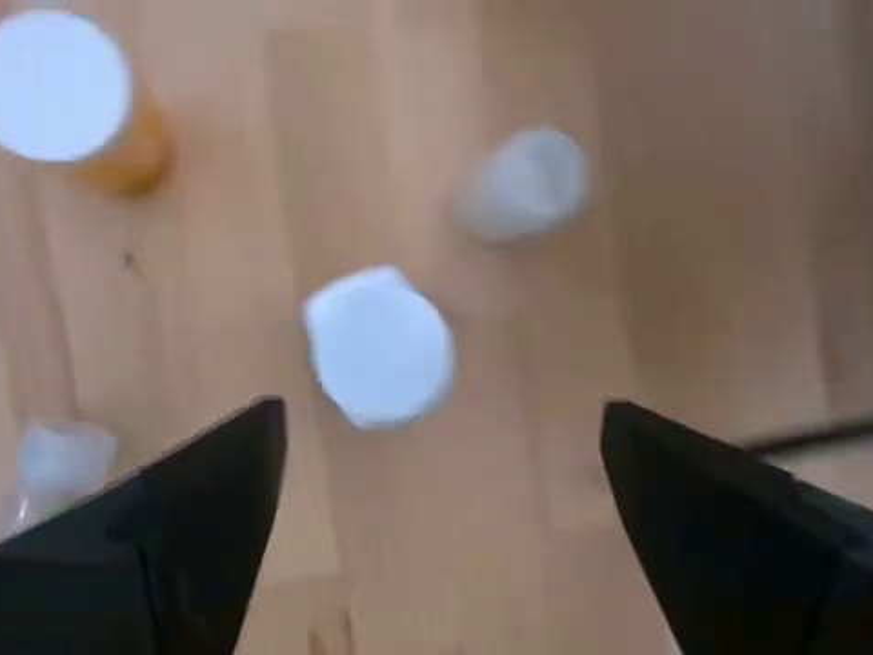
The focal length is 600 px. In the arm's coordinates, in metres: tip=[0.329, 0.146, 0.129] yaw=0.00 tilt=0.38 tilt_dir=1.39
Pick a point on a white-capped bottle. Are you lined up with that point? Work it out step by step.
White-capped bottle: pixel (379, 346)
Going straight down, the gripper lands at: (415, 394)
Error right in the image ≈ -0.010 m
Error up in the image ≈ 0.014 m
Image right, in the arm's axes = (cos(yaw), sin(yaw)) = (cos(0.00), sin(0.00)) = (1.000, 0.000)
Image up, in the arm's axes = (-sin(yaw), cos(yaw)) = (0.000, 1.000)
Move = error right × image right + error up × image up = -0.010 × (1.000, 0.000) + 0.014 × (0.000, 1.000) = (-0.010, 0.014) m
Goal = tip + move = (0.329, 0.146) + (-0.010, 0.014) = (0.319, 0.160) m
Distance to move = √((-0.010)² + 0.014²) = 0.017 m
Lined up (within 0.02 m)? 0.017 < 0.02, so yes
